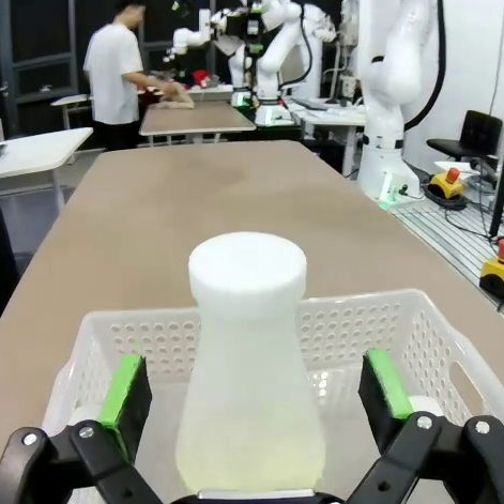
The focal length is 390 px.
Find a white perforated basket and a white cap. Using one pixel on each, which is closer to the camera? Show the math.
White perforated basket: pixel (440, 365), depth ≈ 27.5 cm
White cap: pixel (242, 273), depth ≈ 15.1 cm
Comparison: 15.1 < 27.5
Closer to the camera: white cap
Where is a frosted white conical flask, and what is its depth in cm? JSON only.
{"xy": [252, 437], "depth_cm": 16.9}
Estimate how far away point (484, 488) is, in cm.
7.1
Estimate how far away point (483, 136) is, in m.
2.806
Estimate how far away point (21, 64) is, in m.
3.809
